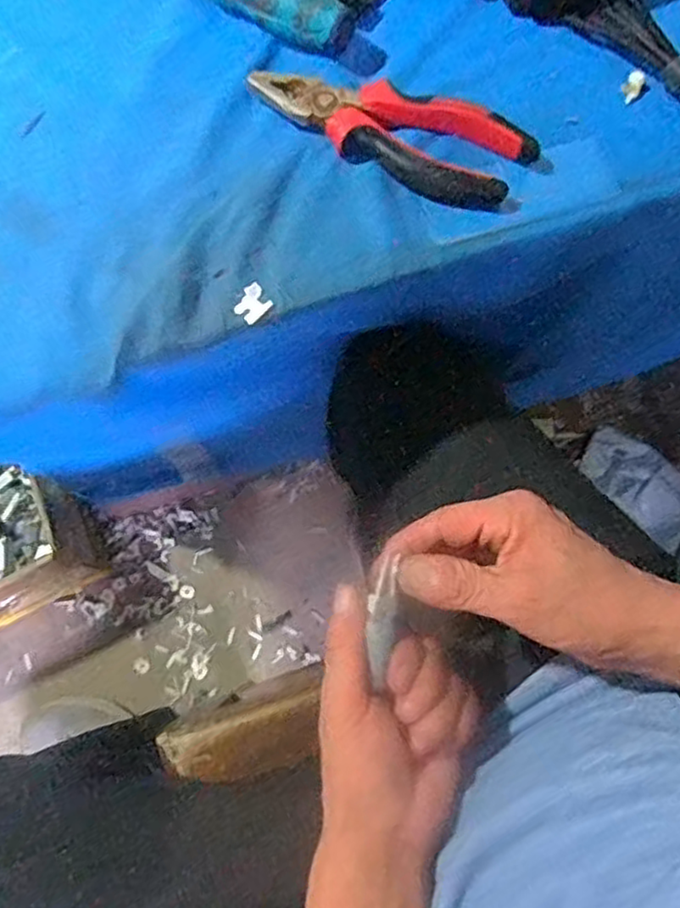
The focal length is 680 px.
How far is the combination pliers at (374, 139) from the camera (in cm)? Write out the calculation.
Edge pixels: (247, 85), (551, 165)
Physical size parallel to the image plane ≈ 18.0 cm
Apparent size = √((551 − 247)² + (165 − 85)²) = 314 px
Depth = focal length × physical size / apparent size = 680 × 18.0 / 314 = 39.0 cm
